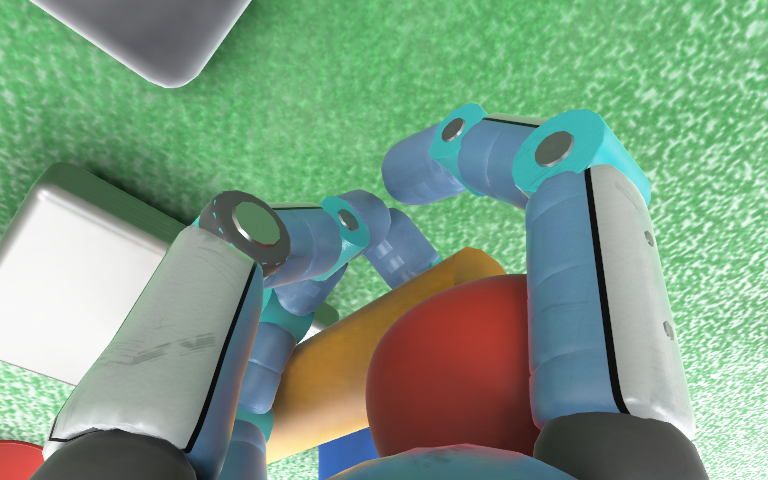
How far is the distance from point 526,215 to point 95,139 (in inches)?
9.86

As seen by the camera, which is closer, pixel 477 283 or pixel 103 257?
pixel 477 283

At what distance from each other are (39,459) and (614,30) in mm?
532

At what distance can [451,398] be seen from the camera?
6.3 cm

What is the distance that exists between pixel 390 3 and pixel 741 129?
0.216 m

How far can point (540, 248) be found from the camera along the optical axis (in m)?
0.062

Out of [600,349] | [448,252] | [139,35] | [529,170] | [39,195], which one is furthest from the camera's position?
[448,252]

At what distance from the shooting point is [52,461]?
44 millimetres

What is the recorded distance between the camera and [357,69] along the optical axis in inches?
9.34

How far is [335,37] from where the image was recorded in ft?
0.744

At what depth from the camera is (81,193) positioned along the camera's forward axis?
22.6 centimetres

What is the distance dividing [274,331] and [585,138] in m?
0.082

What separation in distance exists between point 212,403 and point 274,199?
9.33 inches

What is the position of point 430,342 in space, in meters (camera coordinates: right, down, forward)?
(0.007, 0.015, 0.070)

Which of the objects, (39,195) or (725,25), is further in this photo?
(725,25)

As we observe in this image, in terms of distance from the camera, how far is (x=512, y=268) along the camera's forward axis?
0.333 meters

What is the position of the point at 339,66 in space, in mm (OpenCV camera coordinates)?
(-22, -85, 236)

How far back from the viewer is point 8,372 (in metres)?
0.356

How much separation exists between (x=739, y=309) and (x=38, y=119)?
48.9 cm

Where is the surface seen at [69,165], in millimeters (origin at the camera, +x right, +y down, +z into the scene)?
(-151, -36, 232)

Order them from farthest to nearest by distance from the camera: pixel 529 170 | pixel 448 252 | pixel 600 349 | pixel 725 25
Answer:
pixel 448 252 → pixel 725 25 → pixel 529 170 → pixel 600 349

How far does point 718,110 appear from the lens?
0.269 metres

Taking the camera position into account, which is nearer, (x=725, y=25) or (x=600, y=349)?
(x=600, y=349)
